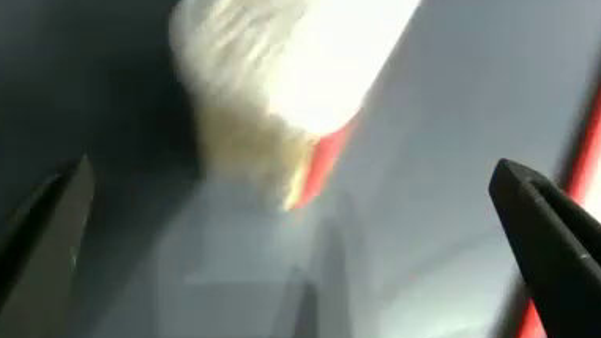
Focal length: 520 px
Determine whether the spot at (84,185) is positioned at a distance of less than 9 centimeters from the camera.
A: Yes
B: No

B: No

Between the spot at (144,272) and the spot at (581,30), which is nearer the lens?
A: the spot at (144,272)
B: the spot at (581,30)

A: the spot at (144,272)

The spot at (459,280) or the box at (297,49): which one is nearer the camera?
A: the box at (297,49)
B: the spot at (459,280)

A: the box at (297,49)

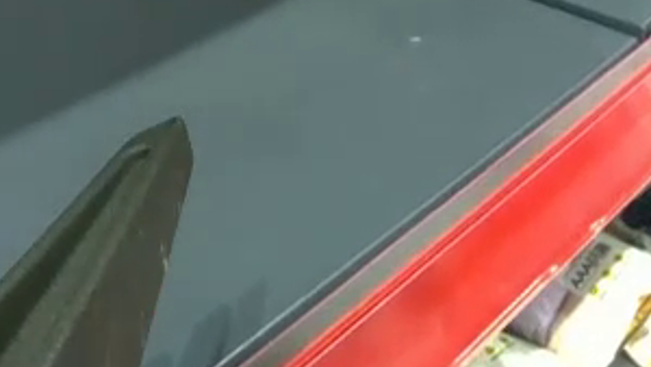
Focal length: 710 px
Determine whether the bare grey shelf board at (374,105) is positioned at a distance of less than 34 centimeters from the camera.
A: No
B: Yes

B: Yes

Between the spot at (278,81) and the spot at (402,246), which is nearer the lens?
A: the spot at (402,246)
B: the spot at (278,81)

A: the spot at (402,246)

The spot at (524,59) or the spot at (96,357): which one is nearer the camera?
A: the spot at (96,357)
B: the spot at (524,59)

A: the spot at (96,357)

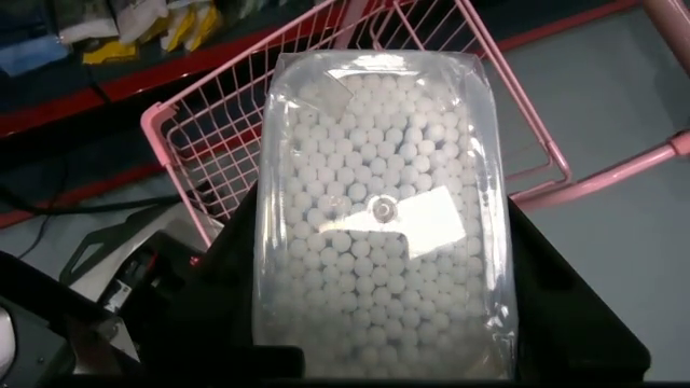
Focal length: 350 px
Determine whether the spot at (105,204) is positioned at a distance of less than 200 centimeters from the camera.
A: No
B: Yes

B: Yes

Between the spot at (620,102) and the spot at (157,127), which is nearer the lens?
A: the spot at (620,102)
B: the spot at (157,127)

B: the spot at (157,127)

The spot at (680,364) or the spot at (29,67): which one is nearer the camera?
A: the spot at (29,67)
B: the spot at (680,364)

A: the spot at (29,67)

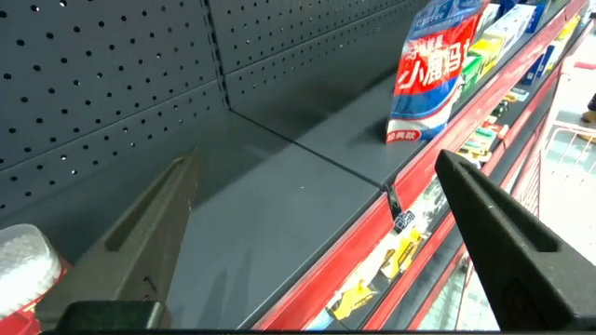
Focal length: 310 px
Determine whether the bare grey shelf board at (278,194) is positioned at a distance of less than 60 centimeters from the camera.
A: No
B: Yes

B: Yes

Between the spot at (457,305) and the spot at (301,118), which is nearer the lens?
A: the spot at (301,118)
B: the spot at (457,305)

A: the spot at (301,118)

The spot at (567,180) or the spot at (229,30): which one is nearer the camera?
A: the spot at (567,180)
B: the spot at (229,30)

B: the spot at (229,30)

